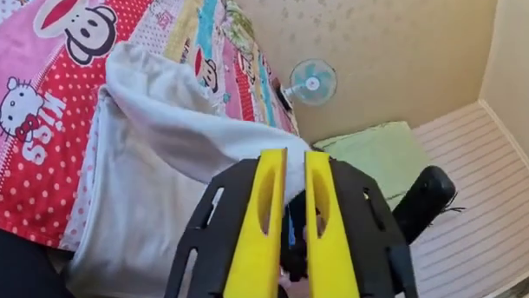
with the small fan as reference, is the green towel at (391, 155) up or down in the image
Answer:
down
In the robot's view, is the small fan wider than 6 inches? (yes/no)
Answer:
Yes.
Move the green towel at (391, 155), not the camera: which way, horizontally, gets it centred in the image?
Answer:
left
